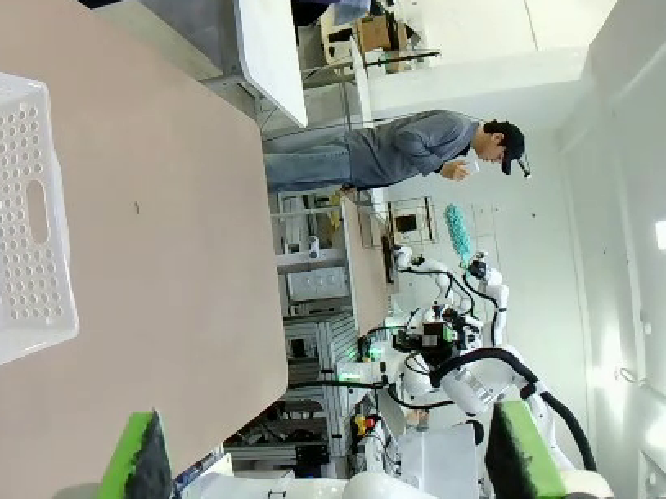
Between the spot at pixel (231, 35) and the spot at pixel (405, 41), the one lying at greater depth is the spot at pixel (405, 41).
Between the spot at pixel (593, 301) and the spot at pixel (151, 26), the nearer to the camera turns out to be the spot at pixel (151, 26).
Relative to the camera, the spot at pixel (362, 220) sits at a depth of 10.4 feet.
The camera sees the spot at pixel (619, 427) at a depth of 13.3 feet.
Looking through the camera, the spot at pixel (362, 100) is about 13.9 feet away.
